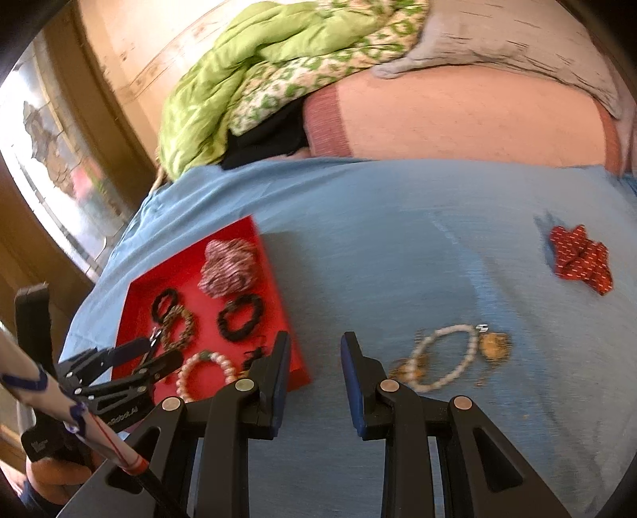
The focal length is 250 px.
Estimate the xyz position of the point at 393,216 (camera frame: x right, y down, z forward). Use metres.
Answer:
(0.100, -0.073, 0.291)

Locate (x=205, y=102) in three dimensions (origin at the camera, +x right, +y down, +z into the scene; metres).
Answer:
(-0.268, -0.426, 0.449)

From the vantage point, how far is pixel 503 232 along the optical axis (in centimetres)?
21.7

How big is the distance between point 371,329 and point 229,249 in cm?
19.6

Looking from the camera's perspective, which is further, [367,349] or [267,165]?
[267,165]

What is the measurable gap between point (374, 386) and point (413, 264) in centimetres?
18.2

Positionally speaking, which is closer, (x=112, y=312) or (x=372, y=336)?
(x=372, y=336)

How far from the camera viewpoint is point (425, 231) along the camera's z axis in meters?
0.258

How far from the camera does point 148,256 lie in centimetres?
38.8

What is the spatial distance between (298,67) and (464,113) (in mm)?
338

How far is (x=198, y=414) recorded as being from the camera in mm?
63

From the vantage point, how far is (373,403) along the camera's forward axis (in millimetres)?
72

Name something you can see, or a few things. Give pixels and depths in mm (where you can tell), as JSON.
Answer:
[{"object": "red dotted bow", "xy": [579, 259]}, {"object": "black garment", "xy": [267, 140], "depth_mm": 529}, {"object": "red tray", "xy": [131, 295], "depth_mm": 309}, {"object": "grey pillow", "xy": [518, 48]}, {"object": "green quilt", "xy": [255, 80], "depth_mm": 442}, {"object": "stained-glass window", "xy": [52, 167]}]

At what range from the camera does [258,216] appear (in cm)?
38.8

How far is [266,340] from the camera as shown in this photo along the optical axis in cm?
22.6

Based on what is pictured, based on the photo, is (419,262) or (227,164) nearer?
(419,262)

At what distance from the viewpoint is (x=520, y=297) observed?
166 millimetres

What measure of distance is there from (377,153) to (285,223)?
9.77 inches
